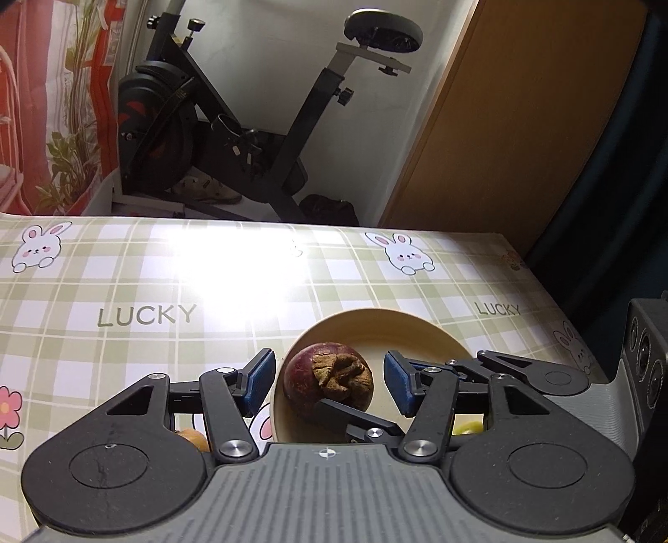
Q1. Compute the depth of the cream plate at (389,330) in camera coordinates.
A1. Maybe 27.9 cm.

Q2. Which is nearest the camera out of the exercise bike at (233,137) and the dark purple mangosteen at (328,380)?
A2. It's the dark purple mangosteen.

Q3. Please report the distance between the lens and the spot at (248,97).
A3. It's about 104.7 cm away.

